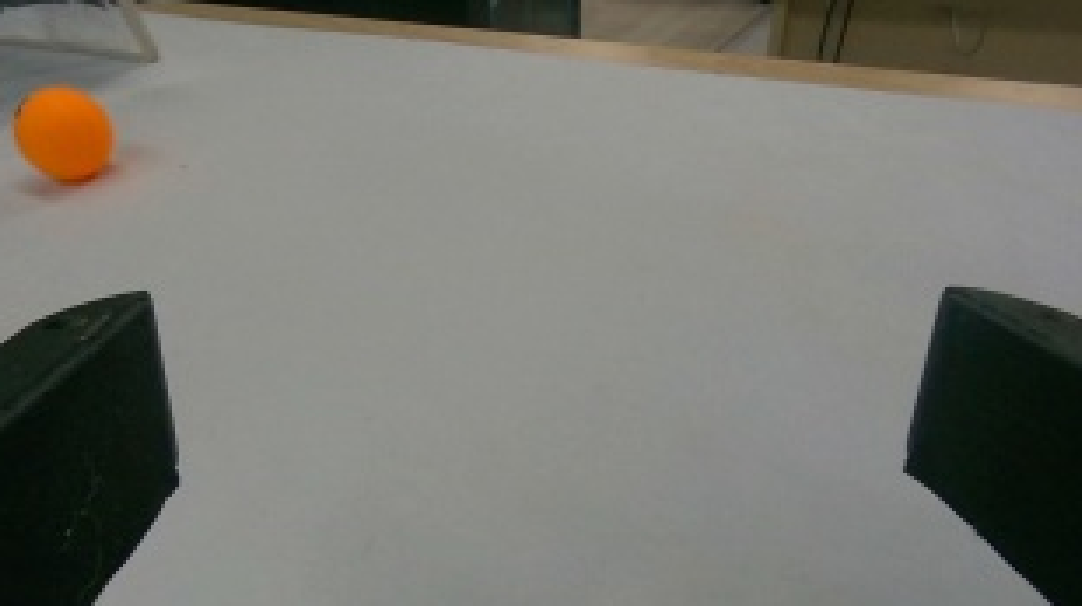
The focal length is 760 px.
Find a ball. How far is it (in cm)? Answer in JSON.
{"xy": [64, 134], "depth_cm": 33.0}
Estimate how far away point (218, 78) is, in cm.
45.9
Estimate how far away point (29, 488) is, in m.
0.06
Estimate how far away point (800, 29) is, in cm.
135.7
